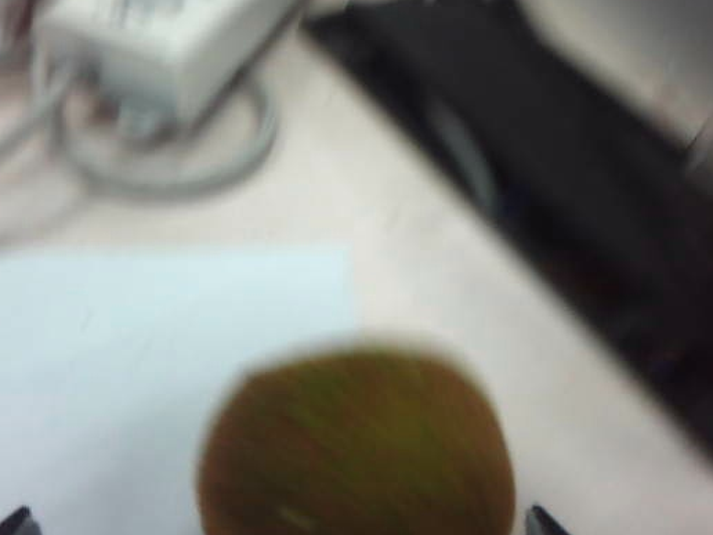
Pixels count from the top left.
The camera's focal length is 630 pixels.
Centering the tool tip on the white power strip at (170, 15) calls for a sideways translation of 0.056 m to the left.
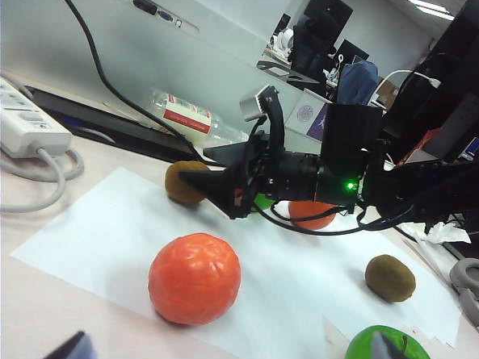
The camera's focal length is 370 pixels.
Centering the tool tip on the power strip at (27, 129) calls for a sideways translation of 0.231 m to the left.
